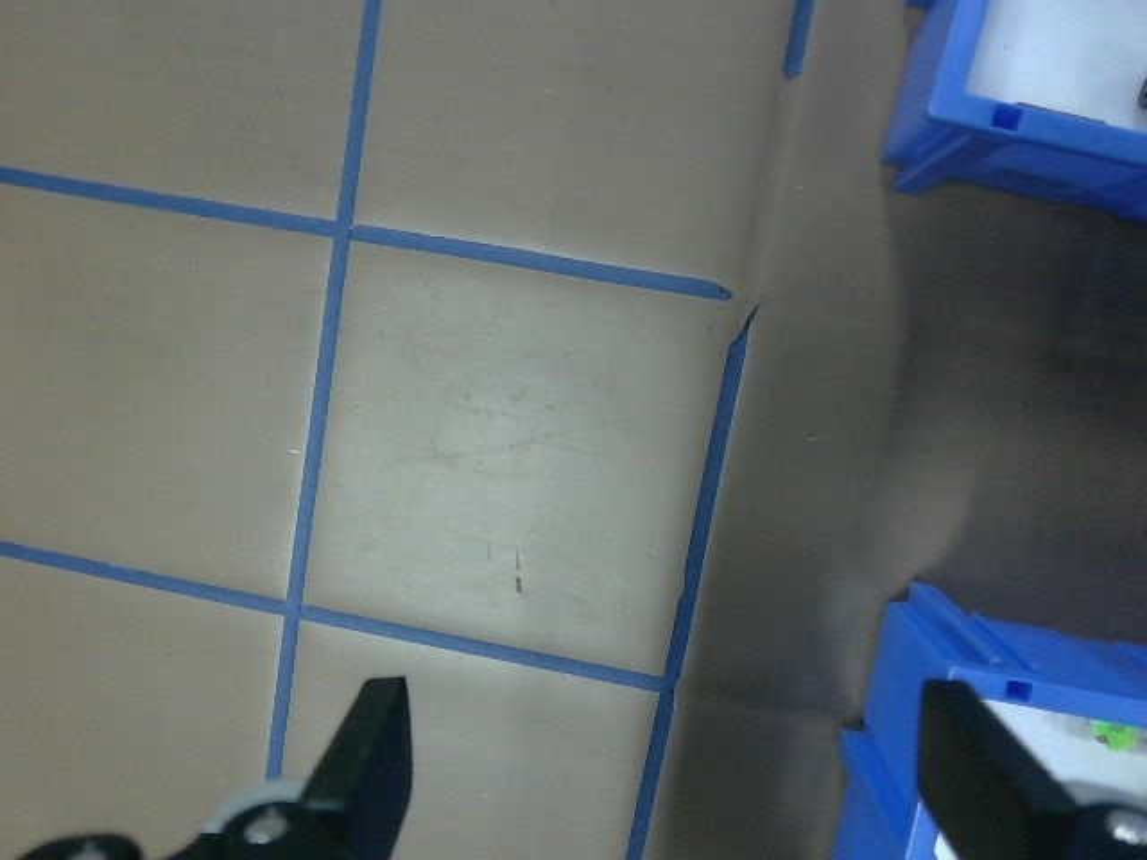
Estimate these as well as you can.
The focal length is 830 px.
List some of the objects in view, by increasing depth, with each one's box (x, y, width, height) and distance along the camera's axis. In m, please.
blue plastic bin: [885, 0, 262, 220]; 0.351 m
green object: [1093, 720, 47, 32]; 0.420 m
blue plastic bin: [833, 584, 314, 276]; 0.427 m

